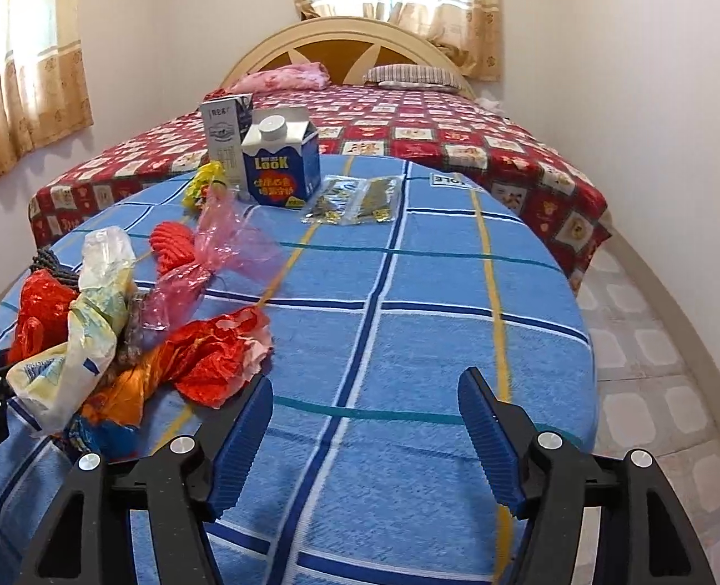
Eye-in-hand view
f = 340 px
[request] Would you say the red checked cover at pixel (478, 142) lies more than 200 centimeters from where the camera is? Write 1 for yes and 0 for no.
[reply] 0
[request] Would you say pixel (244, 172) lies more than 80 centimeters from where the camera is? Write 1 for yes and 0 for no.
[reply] 0
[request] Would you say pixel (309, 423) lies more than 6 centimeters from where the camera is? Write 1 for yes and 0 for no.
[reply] 1
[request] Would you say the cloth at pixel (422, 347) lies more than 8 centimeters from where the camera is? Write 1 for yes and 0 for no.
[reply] 1
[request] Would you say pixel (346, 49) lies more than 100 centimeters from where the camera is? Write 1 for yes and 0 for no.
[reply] 1
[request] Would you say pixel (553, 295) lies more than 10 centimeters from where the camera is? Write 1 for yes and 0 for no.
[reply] 1
